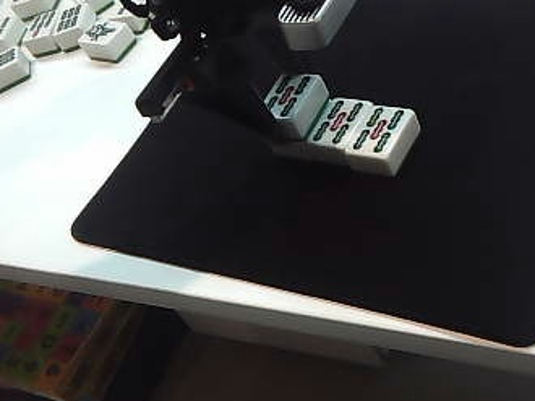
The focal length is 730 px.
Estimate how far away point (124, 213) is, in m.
0.552
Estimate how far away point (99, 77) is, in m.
0.693
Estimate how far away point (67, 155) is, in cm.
62.9
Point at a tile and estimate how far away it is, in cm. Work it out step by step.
Pixel: (294, 101)
Edges: (272, 89), (316, 115)
Size in pixels = sqrt((316 - 272)^2 + (115 - 89)^2) = 51 px
True size: about 3.6 cm
Distance from the camera = focal length * true size / size in pixels = 730 * 3.6 / 51 = 51.5 cm
